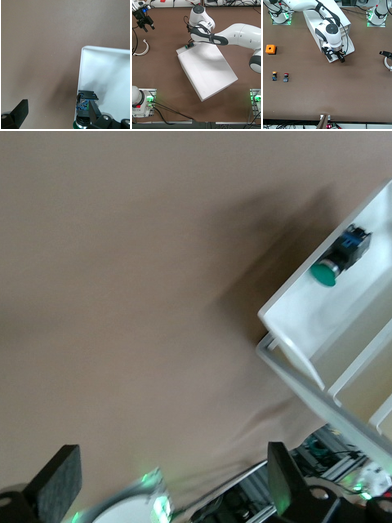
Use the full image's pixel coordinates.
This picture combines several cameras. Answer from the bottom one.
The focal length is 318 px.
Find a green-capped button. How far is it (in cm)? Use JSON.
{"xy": [339, 260], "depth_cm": 38.3}
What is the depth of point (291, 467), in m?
0.124
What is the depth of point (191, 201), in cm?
36.1
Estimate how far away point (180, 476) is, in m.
0.650
